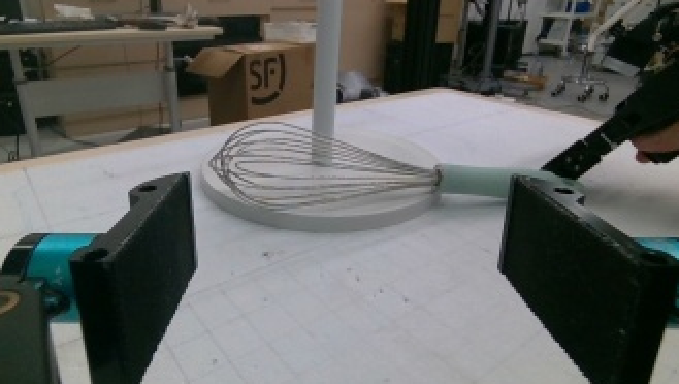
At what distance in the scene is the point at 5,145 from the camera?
1917mm

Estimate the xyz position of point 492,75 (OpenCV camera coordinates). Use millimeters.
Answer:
(1241, -958, 3739)

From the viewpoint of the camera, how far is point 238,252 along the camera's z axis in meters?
0.280

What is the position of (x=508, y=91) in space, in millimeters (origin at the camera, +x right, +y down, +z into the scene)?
(1280, -765, 3489)

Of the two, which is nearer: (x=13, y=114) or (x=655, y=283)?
(x=655, y=283)

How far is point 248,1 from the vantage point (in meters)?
2.638

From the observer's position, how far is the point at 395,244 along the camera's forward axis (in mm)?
299

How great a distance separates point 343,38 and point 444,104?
263.2cm

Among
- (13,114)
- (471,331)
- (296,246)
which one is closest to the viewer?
(471,331)

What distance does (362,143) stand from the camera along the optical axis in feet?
1.455

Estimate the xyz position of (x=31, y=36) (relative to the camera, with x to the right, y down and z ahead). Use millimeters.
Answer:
(-934, -473, 1271)

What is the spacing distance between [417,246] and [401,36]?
3.246 meters

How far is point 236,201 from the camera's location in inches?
12.69

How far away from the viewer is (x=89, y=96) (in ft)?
5.904

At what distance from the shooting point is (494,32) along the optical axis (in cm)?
348.9

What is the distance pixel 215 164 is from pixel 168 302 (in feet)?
1.016

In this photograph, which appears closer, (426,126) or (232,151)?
(232,151)

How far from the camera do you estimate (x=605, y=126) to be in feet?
1.147

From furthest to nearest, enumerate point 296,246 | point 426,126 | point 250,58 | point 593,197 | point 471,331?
point 250,58
point 426,126
point 593,197
point 296,246
point 471,331

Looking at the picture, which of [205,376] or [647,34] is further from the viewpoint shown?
[647,34]

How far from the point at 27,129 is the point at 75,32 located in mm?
553

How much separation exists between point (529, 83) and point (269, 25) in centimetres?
237.2

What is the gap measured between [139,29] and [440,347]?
1.603m
